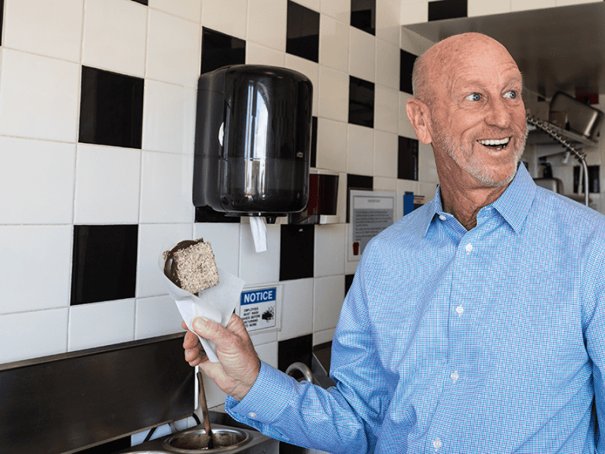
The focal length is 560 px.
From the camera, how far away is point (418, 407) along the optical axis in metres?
1.06

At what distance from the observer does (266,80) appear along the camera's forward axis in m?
1.45

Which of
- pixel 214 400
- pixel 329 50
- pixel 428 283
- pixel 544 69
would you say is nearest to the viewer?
pixel 428 283

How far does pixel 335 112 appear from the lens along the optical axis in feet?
6.98

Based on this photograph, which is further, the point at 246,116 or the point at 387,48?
the point at 387,48

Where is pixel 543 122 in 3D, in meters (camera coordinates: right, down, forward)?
(1.27, -0.55, 2.93)

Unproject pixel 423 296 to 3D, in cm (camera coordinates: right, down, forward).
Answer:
(25, 14, 115)

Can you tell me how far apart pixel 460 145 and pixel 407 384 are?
0.49 meters

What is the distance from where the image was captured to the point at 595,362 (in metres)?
0.95

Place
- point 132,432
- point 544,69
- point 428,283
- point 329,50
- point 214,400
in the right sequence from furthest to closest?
point 544,69, point 329,50, point 214,400, point 132,432, point 428,283

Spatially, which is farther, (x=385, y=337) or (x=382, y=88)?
(x=382, y=88)

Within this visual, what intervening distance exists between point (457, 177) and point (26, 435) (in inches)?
41.8

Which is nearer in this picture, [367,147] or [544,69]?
[367,147]

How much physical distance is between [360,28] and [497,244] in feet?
4.79

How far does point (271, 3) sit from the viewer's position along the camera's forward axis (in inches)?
72.4

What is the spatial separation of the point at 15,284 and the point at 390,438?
86cm

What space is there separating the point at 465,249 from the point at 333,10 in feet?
4.47

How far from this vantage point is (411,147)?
102 inches

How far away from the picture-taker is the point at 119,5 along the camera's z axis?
1.38 metres

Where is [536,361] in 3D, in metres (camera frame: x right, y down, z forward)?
(0.42, 0.24, 0.99)

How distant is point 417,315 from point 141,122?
85 centimetres

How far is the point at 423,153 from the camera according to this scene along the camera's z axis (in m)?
2.68

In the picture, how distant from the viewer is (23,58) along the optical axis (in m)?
1.21
